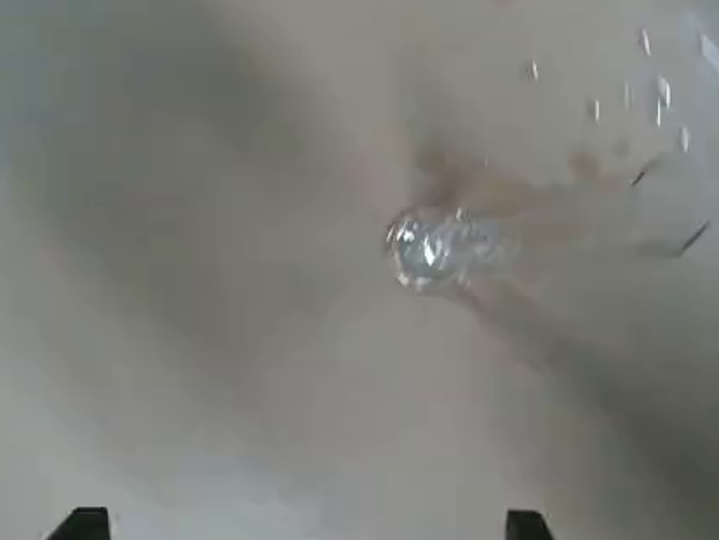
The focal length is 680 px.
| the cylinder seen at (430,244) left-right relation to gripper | Right |
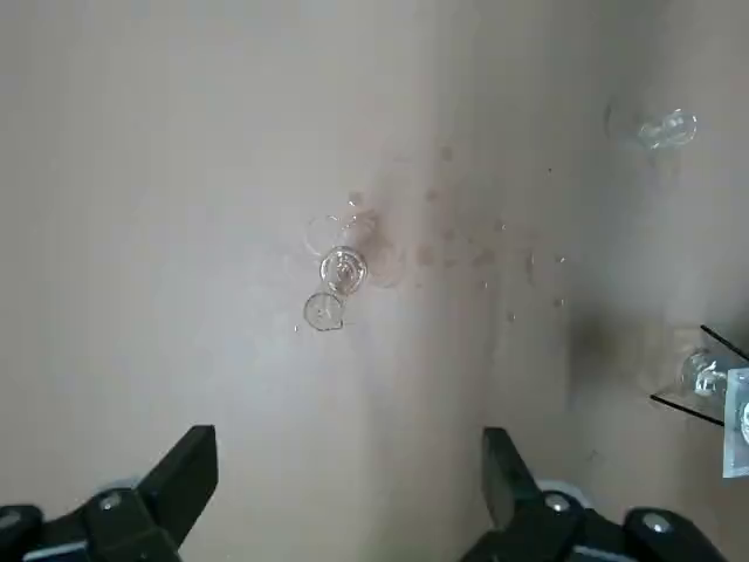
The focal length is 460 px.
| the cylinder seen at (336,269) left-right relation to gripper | Left |
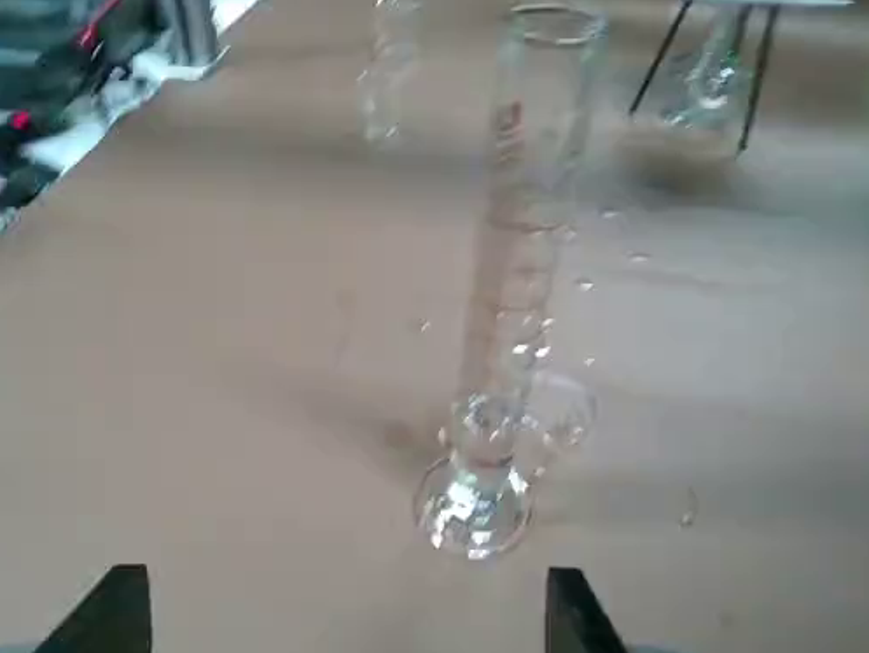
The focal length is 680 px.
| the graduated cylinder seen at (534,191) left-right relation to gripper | Right |
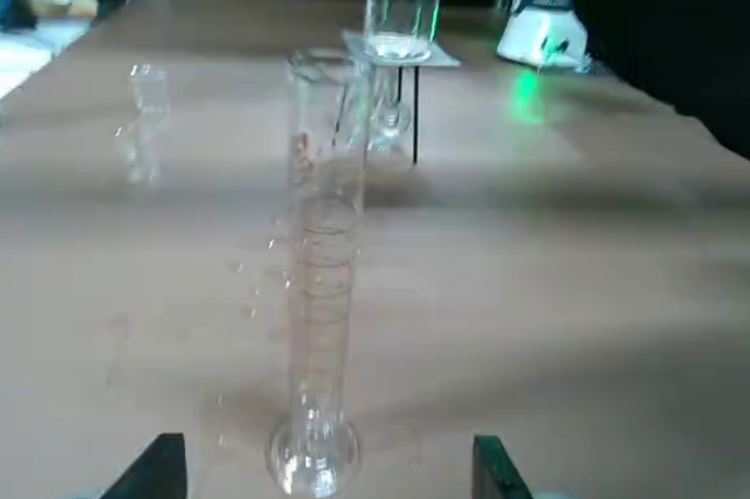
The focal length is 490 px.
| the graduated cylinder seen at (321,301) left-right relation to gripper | Left |
